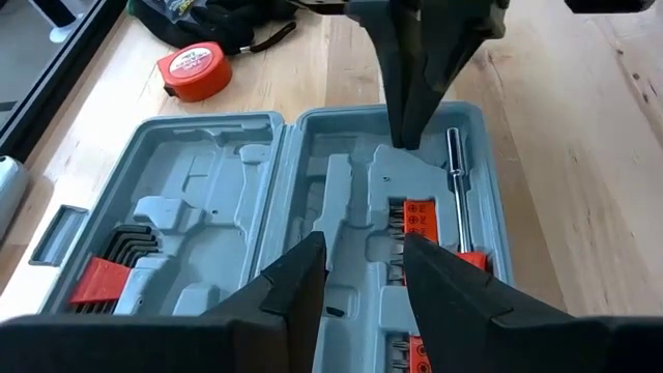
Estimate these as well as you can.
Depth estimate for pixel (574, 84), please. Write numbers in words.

twenty-four centimetres

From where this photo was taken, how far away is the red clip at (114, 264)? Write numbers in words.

twenty-one centimetres

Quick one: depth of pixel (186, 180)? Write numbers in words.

twenty-five centimetres

